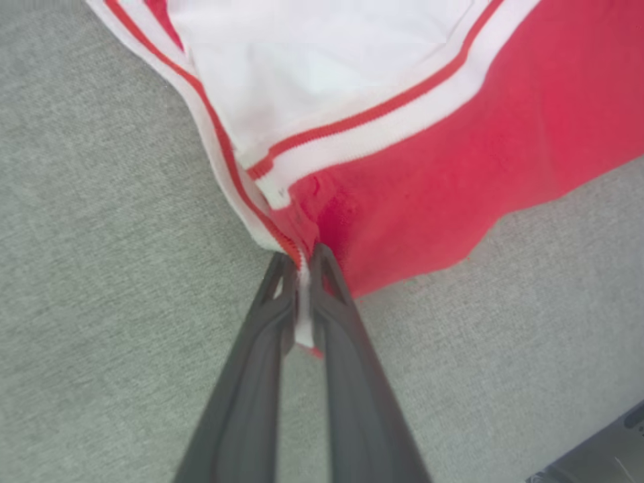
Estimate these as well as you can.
(1) Give me the range from the camera to the spot at pixel 94,143. Reply in plain English.
Solution: Seen from the camera, the spot at pixel 94,143 lies at a depth of 0.109 metres.
(2) Depth estimate for the spot at pixel 422,257, please. Reply in plain English.
Solution: From where the picture was taken, the spot at pixel 422,257 is about 0.133 metres away.
(3) Does the spot at pixel 56,98 sit beyond the 0.05 metres mark from the camera?
Solution: yes
(4) Give me the depth of the spot at pixel 356,221. Reply in plain English.
Solution: The spot at pixel 356,221 sits 0.123 metres from the camera.
(5) In terms of distance to the camera, which is greater: the spot at pixel 642,261 or the spot at pixel 61,299? Reply in plain English.
Solution: Checking the spot at pixel 642,261 against the spot at pixel 61,299, the farther from the camera turns out to be the spot at pixel 642,261.
(6) Is the spot at pixel 106,373 less than 0.08 metres away from where the picture was taken?
Solution: no
(7) What's the spatial distance between the spot at pixel 56,98 and the spot at pixel 422,257? Reply in plain English.
Solution: The vector from the spot at pixel 56,98 to the spot at pixel 422,257 has a length of 0.145 metres.
(8) Can you estimate how far the spot at pixel 61,299 is from the spot at pixel 356,221? Reply in plain English.
Solution: Measured point to point, the spot at pixel 356,221 and the spot at pixel 61,299 are 0.109 metres apart.
